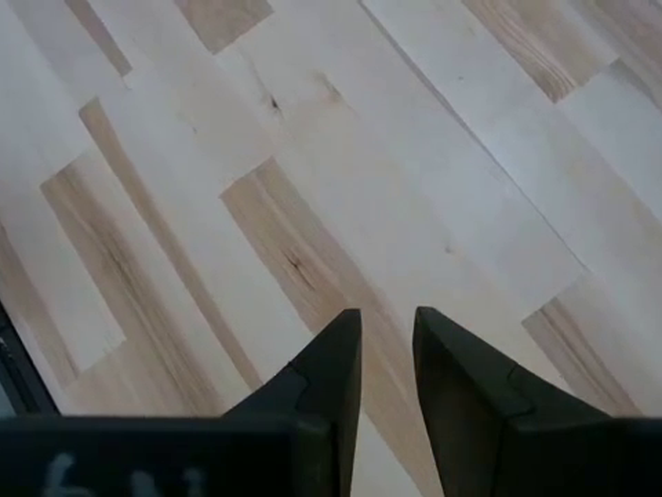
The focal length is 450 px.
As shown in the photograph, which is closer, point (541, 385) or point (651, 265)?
point (541, 385)

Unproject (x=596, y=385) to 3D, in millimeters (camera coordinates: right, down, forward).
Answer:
(129, 67, 211)

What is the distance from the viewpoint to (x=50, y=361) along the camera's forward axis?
0.841ft

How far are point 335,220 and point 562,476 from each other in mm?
202

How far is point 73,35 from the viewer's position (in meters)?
0.286

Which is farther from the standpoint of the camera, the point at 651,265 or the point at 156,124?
the point at 156,124

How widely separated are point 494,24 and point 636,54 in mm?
76

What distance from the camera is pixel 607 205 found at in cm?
22.2

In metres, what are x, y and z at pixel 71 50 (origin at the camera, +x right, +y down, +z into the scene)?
(-0.163, -0.124, 0.285)

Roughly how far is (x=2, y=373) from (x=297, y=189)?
19.9cm

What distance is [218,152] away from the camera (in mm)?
259

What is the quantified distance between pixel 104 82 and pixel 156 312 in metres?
0.147

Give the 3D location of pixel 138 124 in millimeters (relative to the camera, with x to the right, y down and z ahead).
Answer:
(-115, -74, 270)

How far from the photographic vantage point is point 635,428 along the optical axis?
0.118 ft

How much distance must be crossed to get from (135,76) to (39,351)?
171 mm

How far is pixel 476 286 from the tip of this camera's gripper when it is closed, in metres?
0.132

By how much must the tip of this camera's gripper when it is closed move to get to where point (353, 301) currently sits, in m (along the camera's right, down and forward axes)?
(-0.002, 0.009, 0.126)

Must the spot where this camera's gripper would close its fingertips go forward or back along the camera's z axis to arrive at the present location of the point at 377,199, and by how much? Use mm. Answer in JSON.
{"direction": "forward", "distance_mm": 132}

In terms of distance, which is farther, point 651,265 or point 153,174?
point 153,174

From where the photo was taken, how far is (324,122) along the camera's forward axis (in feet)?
0.827

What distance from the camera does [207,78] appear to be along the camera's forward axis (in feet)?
0.877

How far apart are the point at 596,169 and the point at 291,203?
0.161 metres

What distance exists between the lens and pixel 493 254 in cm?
22.7

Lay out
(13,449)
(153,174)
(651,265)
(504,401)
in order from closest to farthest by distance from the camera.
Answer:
(13,449) < (504,401) < (651,265) < (153,174)

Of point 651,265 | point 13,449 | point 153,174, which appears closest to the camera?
point 13,449

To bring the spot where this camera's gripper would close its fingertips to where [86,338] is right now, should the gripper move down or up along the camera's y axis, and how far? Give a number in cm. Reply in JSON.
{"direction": "down", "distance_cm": 3.2}

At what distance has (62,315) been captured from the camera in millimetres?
259
